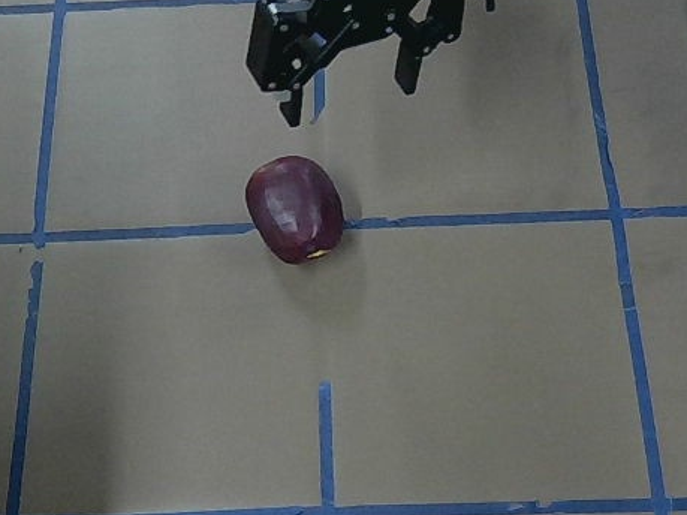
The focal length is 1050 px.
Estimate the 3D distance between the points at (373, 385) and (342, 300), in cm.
7.6
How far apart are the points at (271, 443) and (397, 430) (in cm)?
9.8
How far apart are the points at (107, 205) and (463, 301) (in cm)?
31.5
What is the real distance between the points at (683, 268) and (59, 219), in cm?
52.5
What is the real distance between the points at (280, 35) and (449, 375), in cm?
31.8
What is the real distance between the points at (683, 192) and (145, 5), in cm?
51.3
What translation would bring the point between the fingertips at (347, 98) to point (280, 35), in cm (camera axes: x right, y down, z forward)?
-4.7, -2.7, -9.5
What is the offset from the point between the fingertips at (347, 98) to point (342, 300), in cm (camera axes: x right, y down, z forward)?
0.0, 15.1, 10.2
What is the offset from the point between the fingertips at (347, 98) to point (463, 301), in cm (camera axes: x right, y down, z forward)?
9.8, 15.2, 9.4
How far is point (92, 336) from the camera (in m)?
0.860
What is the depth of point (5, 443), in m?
0.823
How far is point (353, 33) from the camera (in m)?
0.675
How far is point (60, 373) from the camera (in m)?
0.842
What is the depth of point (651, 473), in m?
0.785
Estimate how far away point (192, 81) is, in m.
0.950
